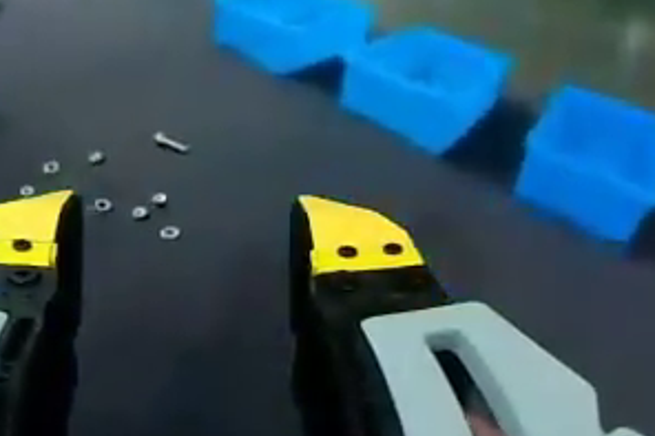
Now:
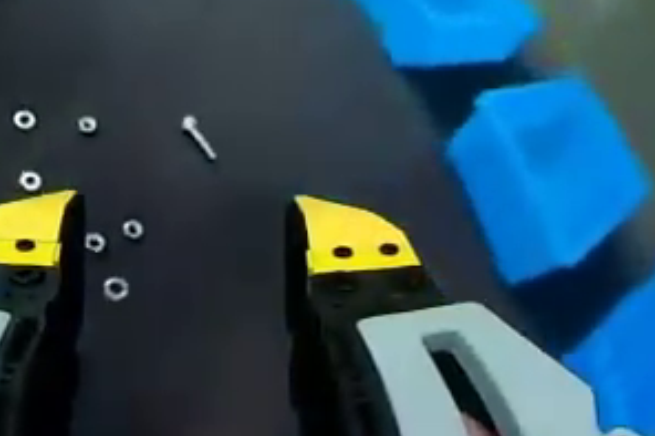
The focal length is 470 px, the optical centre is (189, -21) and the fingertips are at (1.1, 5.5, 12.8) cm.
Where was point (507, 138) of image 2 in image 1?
[384, 72]
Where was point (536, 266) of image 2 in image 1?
[455, 135]
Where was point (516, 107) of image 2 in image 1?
[380, 53]
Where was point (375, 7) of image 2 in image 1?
[248, 46]
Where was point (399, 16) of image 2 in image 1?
[268, 40]
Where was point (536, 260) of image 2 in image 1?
[454, 132]
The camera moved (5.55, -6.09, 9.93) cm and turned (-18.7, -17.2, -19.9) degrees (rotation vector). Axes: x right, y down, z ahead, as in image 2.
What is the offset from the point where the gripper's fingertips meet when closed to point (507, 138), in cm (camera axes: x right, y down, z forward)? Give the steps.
In image 1: (384, 72)
Lens distortion: too large to triangulate
Estimated depth ≈ 21.4 cm
Right of the camera ≈ 18.3 cm
Down from the camera ≈ 9.2 cm
Offset = (right, down, depth) − fingertips = (18.3, 9.2, 21.4) − (1.1, 5.5, 12.8) = (17.2, 3.7, 8.6) cm
If I closed now, would that point be between the fingertips? no
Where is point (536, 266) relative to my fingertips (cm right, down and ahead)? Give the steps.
In image 1: (455, 135)
Lens distortion: too large to triangulate
Estimated depth ≈ 16.9 cm
Right of the camera ≈ 19.2 cm
Down from the camera ≈ 16.0 cm
Offset = (right, down, depth) − fingertips = (19.2, 16.0, 16.9) − (1.1, 5.5, 12.8) = (18.1, 10.5, 4.1) cm
If I closed now, would that point be between the fingertips? no
